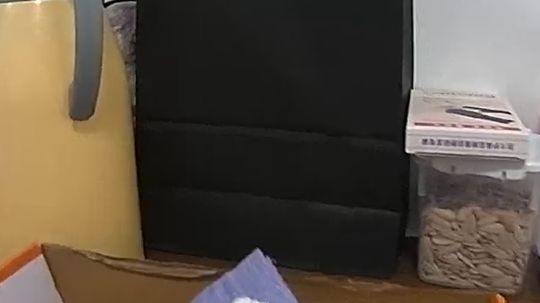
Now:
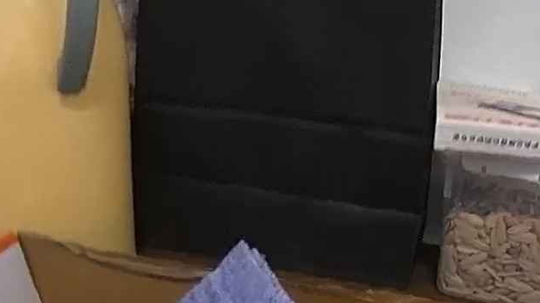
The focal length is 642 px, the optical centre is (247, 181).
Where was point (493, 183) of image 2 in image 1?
[464, 180]
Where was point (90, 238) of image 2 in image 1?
[104, 245]
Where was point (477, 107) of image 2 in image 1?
[445, 112]
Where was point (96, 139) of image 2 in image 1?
[105, 159]
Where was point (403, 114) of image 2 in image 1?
[378, 122]
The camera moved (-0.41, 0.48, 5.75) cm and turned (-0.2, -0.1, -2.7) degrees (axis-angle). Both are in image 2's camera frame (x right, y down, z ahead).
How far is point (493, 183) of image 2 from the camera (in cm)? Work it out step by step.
Same point in image 1: (464, 180)
Lens distortion: too large to triangulate
Depth ≈ 44.8 cm
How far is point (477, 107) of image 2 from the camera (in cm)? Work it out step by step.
Same point in image 1: (445, 112)
Lens distortion: too large to triangulate
Depth ≈ 45.8 cm
